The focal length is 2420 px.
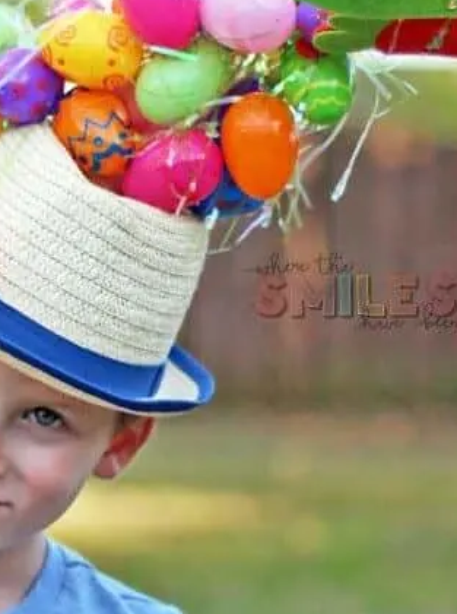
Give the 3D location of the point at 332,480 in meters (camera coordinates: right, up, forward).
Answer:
(0.45, -0.75, 10.50)

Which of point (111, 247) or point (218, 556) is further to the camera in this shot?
point (218, 556)

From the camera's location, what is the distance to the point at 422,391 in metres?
11.8

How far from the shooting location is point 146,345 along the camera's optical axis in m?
2.39

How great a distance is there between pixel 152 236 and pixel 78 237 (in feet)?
0.24

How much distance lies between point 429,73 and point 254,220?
35.6 feet

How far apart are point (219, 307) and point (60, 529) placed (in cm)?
351

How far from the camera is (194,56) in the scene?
2.32 metres

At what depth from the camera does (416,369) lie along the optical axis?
11.9 m

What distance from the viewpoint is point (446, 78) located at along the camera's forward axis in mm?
13241

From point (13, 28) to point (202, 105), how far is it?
0.21 m

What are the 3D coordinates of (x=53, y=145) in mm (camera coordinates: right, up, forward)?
(-169, 156, 2339)

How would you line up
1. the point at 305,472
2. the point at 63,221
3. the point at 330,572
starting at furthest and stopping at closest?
1. the point at 305,472
2. the point at 330,572
3. the point at 63,221

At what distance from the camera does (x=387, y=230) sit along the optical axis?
11657mm

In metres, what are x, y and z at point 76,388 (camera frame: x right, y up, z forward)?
(-0.14, -0.08, 2.30)

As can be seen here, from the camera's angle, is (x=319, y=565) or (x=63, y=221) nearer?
(x=63, y=221)

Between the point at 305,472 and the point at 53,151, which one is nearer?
the point at 53,151

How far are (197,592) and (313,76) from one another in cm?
487

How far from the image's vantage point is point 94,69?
91.0 inches

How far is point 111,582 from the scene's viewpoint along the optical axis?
8.48 ft

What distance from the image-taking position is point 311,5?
89.7 inches

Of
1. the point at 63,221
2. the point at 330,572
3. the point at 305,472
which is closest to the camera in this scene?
the point at 63,221

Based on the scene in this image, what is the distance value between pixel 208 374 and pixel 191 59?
0.41 meters
